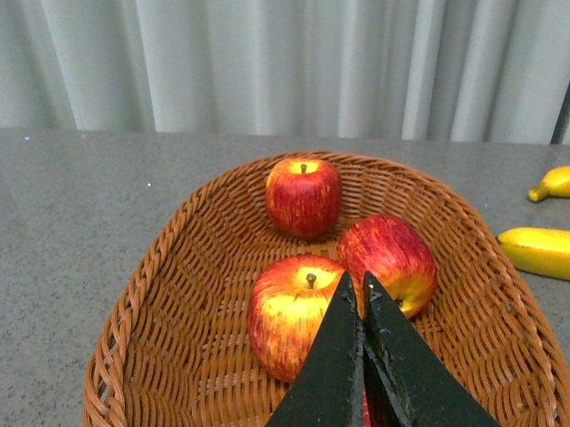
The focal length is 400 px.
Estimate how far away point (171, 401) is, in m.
0.21
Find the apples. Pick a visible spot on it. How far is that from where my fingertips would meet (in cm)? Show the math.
Where the fingertips would meet: pixel (348, 277), depth ≈ 10.2 cm
Apples: pixel (287, 312), depth ≈ 21.3 cm
Forward = object depth - fingertip depth = 21.3 - 10.2 = 11.1 cm
Right of the fingertips ≈ -2.2 cm
Down from the fingertips ≈ 4.3 cm
Distance = √(forward² + right² + down²) = √(11.1² + (-2.2)² + 4.3²) = 12.1 cm
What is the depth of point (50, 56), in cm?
62.4
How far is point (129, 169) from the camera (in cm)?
53.0
